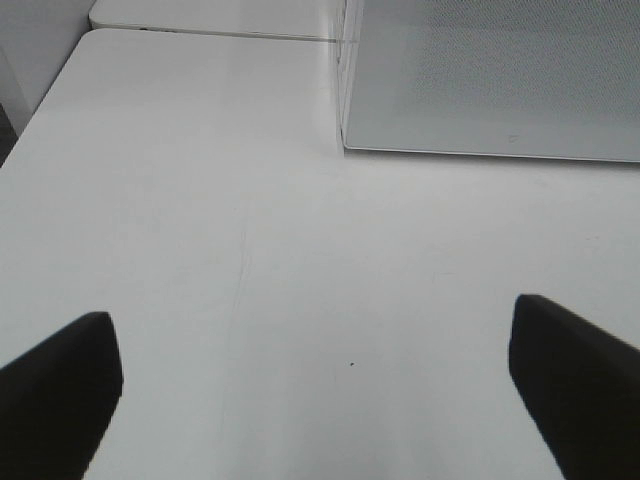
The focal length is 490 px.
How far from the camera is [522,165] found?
0.469 m

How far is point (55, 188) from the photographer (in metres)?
0.448

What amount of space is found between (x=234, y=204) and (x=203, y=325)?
0.120 metres

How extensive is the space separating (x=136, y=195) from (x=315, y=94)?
0.729 feet

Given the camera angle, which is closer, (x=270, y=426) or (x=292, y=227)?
(x=270, y=426)

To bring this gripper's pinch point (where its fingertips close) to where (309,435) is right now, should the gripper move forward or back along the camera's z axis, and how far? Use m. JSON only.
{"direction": "forward", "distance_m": 0.186}

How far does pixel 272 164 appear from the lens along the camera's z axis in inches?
18.53

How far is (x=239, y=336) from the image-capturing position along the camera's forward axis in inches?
13.82

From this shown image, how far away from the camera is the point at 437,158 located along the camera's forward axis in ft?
1.547

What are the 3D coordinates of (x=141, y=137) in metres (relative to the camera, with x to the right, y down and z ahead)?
(-0.177, -0.081, 0.496)

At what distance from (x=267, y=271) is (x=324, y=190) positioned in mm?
101

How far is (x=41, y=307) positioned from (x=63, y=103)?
0.264m

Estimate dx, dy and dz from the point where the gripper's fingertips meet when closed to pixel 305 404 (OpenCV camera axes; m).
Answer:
(-0.008, 0.088, 0.198)

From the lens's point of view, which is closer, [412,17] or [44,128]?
[412,17]

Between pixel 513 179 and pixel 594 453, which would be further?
pixel 513 179

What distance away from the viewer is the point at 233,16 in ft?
2.167

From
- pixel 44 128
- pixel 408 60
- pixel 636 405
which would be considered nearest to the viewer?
pixel 636 405

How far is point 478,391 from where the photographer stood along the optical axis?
326 millimetres

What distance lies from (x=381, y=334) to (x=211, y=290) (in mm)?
132

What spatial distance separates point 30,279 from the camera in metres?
0.382

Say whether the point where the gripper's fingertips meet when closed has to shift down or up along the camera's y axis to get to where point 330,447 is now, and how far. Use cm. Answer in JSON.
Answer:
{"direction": "down", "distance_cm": 10.8}

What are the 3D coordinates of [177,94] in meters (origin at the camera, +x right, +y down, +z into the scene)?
(-0.155, -0.136, 0.546)

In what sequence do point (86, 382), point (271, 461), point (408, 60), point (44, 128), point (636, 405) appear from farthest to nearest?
point (44, 128)
point (408, 60)
point (271, 461)
point (86, 382)
point (636, 405)

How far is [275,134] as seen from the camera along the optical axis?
1.640 ft

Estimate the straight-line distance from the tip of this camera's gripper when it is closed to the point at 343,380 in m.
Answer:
0.223

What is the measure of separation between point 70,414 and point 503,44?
1.239 feet

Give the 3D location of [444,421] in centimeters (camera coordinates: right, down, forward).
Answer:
(8.0, 12.8, 31.3)
